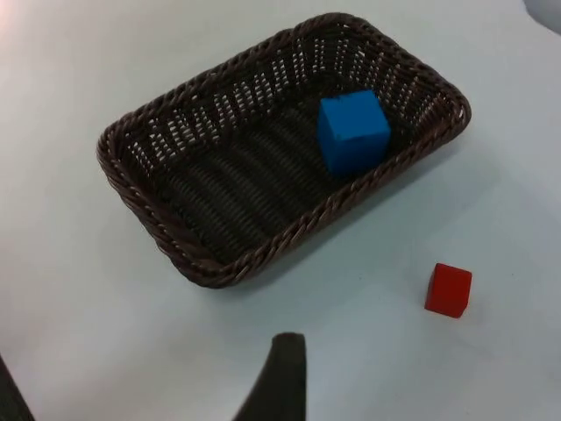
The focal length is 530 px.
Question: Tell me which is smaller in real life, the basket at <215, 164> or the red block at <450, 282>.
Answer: the red block

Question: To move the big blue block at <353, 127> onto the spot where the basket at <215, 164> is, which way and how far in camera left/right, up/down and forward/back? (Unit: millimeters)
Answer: left 125 millimeters; down 25 millimeters; forward 55 millimeters

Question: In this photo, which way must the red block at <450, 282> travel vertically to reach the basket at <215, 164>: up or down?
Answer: up

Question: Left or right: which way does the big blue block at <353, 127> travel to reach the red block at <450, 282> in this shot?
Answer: right

